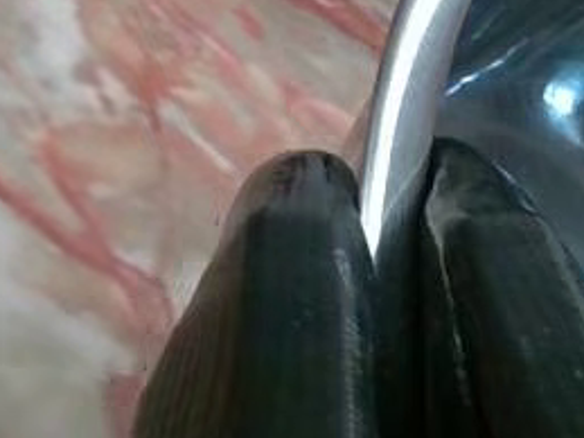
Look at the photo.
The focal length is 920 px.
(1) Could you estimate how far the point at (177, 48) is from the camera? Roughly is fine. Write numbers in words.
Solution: three hundred ninety-one millimetres
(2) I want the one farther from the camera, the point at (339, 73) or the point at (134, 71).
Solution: the point at (339, 73)
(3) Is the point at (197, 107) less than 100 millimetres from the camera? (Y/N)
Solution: N
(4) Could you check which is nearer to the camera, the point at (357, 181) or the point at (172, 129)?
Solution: the point at (357, 181)
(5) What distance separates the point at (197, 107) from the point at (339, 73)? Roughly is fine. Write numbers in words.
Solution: one hundred forty-three millimetres
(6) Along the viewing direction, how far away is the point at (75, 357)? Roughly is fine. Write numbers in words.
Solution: two hundred forty-six millimetres
